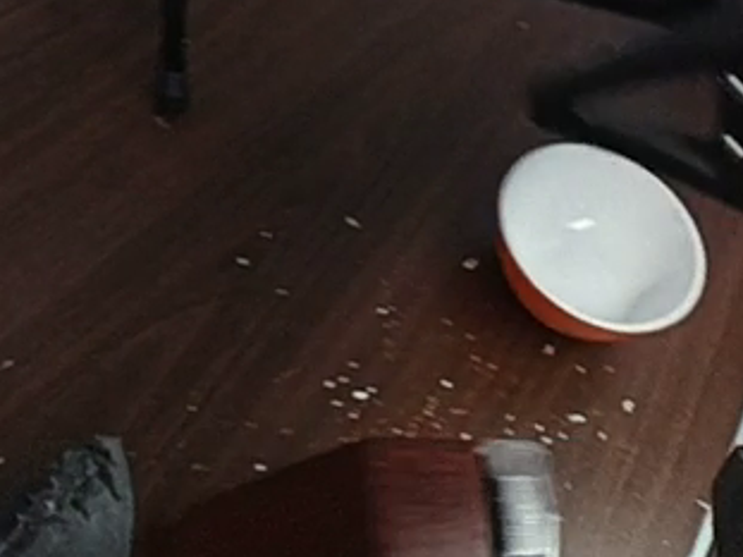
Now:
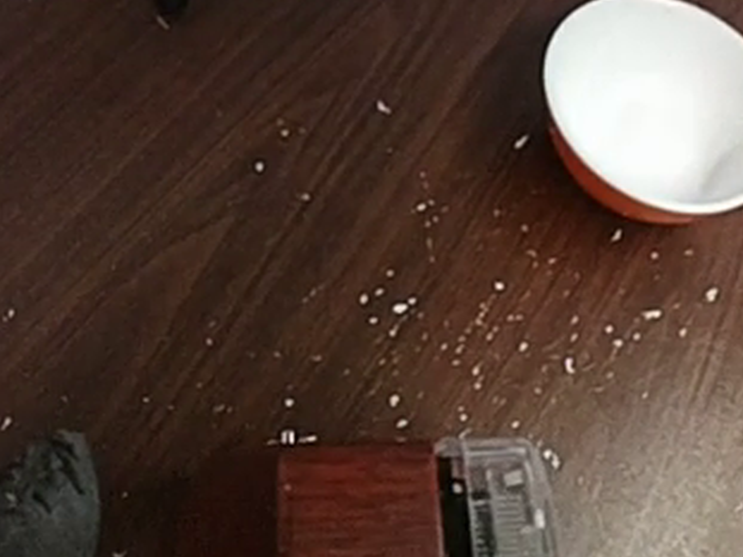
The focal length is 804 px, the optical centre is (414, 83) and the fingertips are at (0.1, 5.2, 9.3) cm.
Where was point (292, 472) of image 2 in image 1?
[375, 451]
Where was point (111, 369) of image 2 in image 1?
[100, 423]
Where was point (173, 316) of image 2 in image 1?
[159, 383]
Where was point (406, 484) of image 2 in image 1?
[457, 465]
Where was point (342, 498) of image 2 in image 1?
[413, 472]
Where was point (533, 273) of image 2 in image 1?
[476, 375]
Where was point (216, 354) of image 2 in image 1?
[196, 420]
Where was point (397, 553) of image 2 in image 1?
[453, 512]
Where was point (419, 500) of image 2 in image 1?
[466, 477]
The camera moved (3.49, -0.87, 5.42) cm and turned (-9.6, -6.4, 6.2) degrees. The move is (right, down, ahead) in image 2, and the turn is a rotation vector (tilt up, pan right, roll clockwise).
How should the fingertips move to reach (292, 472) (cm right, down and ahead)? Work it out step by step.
Match in image 1: (375, 451)
Lens distortion: noticeable, but triangulation still works here
Without the rotation = (375, 451) rotated by (9.6, 6.4, -6.2) degrees = (495, 297)
Parallax in x = 495 − 292 = 203 px
Pixels from centre = 495 − 414 = 81 px
Depth = (focal length × move right − pixels from centre × move ahead) ÷ parallax = (804 × 3.49 − 81 × 5.42) ÷ 203 = (2805.96 − 439.02) ÷ 203 = 2366.94 ÷ 203 = 11.7 cm
Right of the camera ≈ -1.9 cm
Down from the camera ≈ 6.2 cm
From the fingertips = (right, down, depth) − fingertips = (-1.9, 6.2, 11.7) − (0.1, 5.2, 9.3) = (-2.0, 1.0, 2.4) cm
Is that point where the fingertips would close? no
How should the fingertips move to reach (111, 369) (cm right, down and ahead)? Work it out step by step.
Match in image 1: (100, 423)
Lens distortion: noticeable, but triangulation still works here
Without the rotation = (100, 423) rotated by (9.6, 6.4, -6.2) degrees = (241, 289)
Parallax in x = 241 − 111 = 130 px
Pixels from centre = 241 − 414 = -173 px
Depth = (focal length × move right − pixels from centre × move ahead) ÷ parallax = (804 × 3.49 − (-173) × 5.42) ÷ 130 = (2805.96 − (-937.66)) ÷ 130 = 3743.62 ÷ 130 = 28.8 cm
Right of the camera ≈ -12.0 cm
Down from the camera ≈ 11.2 cm
From the fingertips = (right, down, depth) − fingertips = (-12.0, 11.2, 28.8) − (0.1, 5.2, 9.3) = (-12.1, 6.0, 19.5) cm
Is that point where the fingertips would close? no
